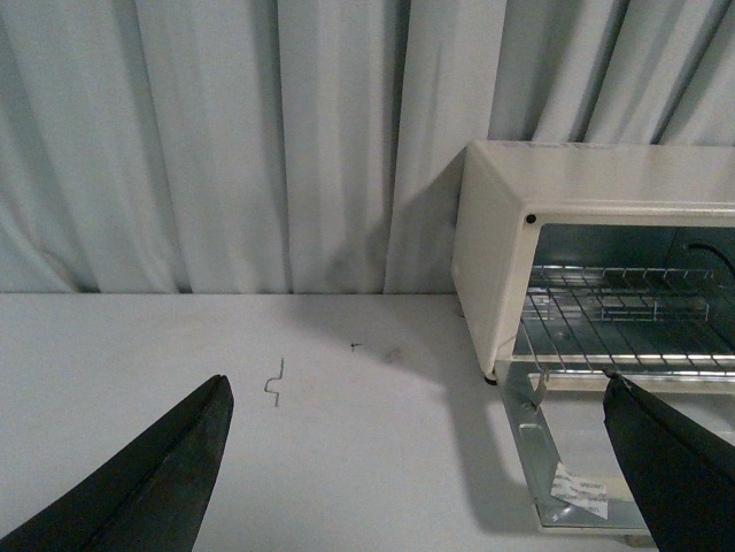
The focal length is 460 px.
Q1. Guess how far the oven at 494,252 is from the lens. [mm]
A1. 413 millimetres.

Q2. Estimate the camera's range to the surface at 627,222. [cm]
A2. 35.5 centimetres.

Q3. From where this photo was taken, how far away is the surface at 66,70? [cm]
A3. 44.2 centimetres.

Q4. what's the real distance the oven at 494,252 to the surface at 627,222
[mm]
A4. 108 millimetres.

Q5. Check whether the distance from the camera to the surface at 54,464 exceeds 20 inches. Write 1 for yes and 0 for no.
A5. 0

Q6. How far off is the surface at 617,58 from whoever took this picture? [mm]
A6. 463 millimetres.

